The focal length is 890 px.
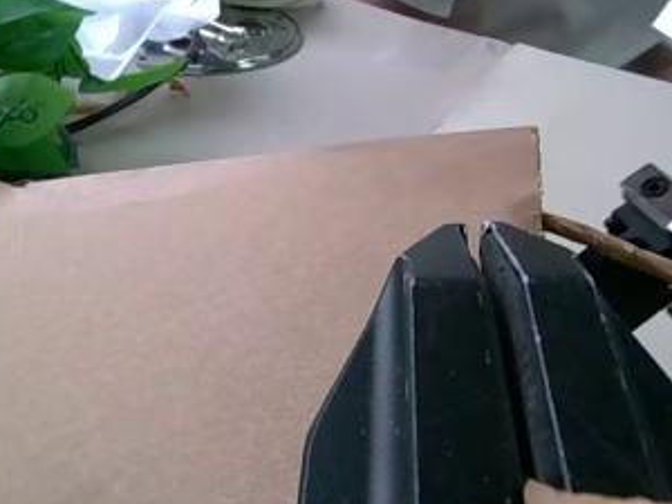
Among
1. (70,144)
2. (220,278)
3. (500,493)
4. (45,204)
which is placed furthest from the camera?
(70,144)

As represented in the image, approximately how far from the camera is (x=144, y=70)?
51.7cm

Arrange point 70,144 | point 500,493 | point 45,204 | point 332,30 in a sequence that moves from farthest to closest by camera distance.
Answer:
1. point 332,30
2. point 70,144
3. point 45,204
4. point 500,493

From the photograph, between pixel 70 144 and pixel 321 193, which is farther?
pixel 70 144

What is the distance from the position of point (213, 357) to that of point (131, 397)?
0.045 feet

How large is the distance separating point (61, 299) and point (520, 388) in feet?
0.379

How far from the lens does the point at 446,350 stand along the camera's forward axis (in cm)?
6.9

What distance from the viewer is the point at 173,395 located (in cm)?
13.7

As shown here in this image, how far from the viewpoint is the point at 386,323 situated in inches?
2.92

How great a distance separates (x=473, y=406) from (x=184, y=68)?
0.542 meters

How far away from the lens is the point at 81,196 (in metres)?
0.201

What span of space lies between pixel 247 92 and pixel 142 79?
77mm

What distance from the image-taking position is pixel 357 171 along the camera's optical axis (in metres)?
0.172

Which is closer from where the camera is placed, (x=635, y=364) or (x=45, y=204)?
(x=635, y=364)

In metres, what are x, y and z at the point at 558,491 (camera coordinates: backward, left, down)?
(-0.060, -0.015, 0.016)

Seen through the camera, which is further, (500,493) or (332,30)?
(332,30)

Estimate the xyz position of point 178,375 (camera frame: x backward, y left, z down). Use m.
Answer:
(-0.140, 0.024, 0.019)

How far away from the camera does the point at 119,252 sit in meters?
0.172

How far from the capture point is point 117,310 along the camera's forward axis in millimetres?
157

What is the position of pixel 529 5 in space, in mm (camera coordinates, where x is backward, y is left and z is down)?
(-879, -197, -251)

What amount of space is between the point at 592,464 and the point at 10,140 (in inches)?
14.49

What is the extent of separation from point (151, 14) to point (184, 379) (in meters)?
0.433

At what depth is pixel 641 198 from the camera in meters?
0.157
